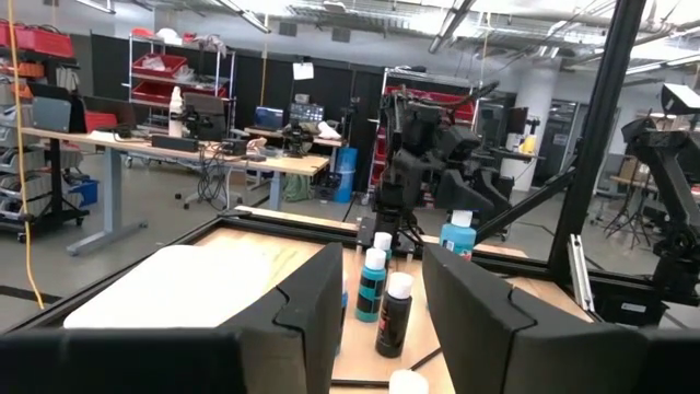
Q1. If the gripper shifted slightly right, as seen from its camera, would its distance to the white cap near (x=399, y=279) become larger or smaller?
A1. Smaller.

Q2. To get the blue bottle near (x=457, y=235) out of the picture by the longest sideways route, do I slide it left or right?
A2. Left.

